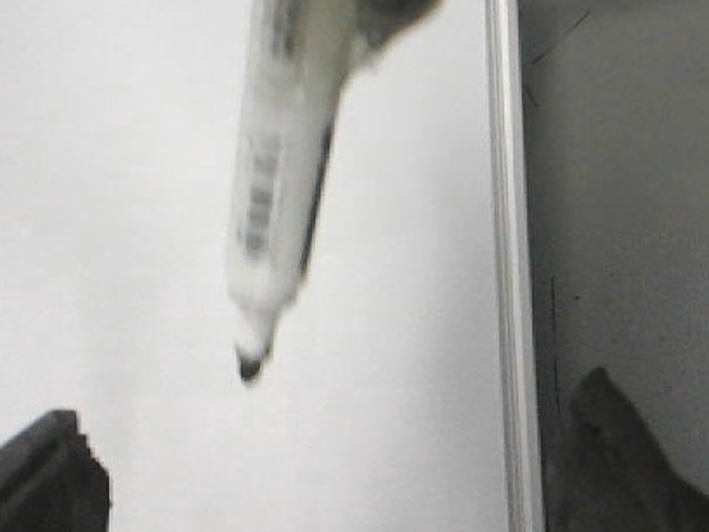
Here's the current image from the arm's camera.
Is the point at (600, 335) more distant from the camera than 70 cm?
yes
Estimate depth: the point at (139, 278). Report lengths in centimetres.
It's about 30 cm away.
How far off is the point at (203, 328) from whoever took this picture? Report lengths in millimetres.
307 mm.
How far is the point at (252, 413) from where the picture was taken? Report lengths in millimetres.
The depth is 311 mm.
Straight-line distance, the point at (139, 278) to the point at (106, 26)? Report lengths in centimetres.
They're about 9 cm apart.
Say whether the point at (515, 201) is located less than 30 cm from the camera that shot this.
no
